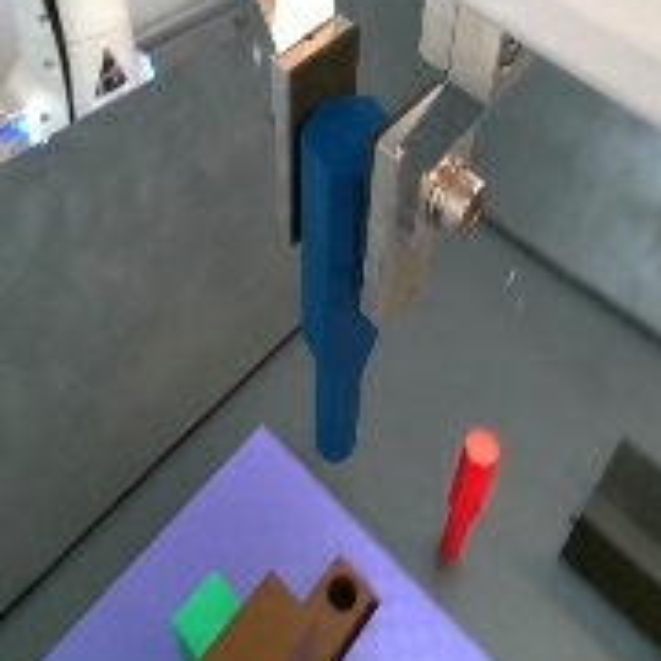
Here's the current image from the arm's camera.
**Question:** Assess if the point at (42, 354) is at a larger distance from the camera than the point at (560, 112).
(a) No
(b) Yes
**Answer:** a

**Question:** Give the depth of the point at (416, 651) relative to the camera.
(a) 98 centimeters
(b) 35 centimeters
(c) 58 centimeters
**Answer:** b

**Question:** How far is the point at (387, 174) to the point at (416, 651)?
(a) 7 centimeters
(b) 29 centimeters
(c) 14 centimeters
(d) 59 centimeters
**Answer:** b

